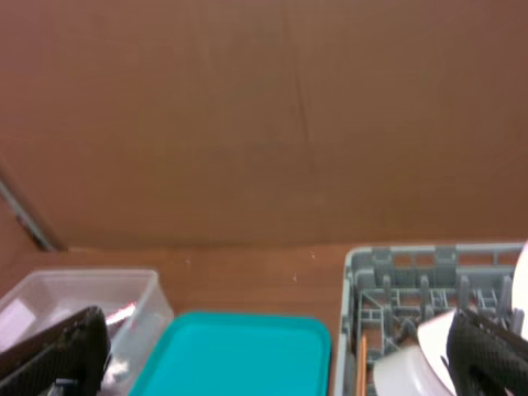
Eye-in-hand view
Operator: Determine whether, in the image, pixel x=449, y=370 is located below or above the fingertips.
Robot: Pixel x=449, y=370 appears below the fingertips in the image.
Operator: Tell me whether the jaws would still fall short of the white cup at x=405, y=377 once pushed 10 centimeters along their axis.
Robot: Yes.
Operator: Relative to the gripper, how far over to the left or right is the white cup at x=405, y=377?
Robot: Maybe 133 millimeters to the right.
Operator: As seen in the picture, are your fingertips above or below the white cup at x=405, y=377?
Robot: In the picture, the fingertips are above the white cup at x=405, y=377.
